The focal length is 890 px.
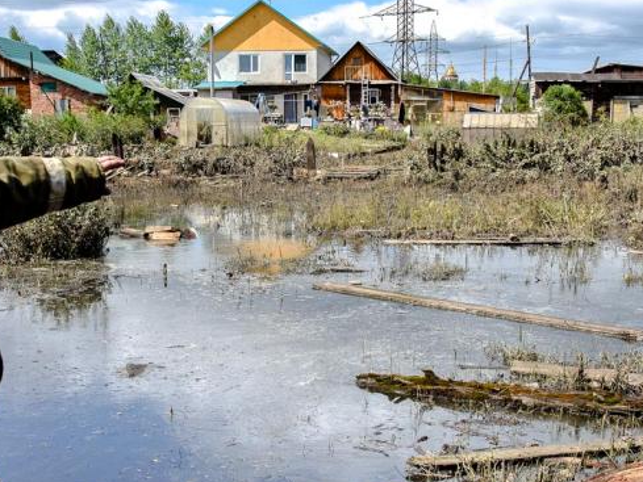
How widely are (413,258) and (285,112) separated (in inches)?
1663

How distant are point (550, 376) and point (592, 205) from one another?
447 inches

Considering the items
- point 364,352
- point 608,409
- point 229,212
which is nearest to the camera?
point 608,409

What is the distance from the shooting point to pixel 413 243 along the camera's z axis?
15.8 m

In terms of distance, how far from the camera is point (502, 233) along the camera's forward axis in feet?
54.3

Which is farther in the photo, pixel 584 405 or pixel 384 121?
pixel 384 121

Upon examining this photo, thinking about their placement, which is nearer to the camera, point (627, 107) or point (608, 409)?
point (608, 409)

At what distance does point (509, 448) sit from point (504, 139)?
20.2 m

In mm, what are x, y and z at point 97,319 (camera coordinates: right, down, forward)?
(-2687, 948, 10583)

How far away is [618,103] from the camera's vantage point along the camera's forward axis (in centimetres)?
4471

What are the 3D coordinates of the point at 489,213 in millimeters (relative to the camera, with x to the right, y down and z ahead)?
(3346, -547, 17903)

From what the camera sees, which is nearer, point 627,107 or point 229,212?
point 229,212

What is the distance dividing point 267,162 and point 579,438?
2247 centimetres

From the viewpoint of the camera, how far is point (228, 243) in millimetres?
16322

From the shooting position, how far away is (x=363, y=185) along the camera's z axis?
986 inches

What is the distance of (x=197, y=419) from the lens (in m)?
7.17

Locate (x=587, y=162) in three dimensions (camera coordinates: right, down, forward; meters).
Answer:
(6.99, -2.07, 23.83)

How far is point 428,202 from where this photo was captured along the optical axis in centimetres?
1986

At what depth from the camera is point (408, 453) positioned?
649 cm

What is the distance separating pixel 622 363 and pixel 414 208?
10.9m

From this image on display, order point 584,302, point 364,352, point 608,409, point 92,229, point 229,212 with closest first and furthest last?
1. point 608,409
2. point 364,352
3. point 584,302
4. point 92,229
5. point 229,212

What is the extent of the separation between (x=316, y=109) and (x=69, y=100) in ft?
47.8

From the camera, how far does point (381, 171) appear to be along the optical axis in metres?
27.1
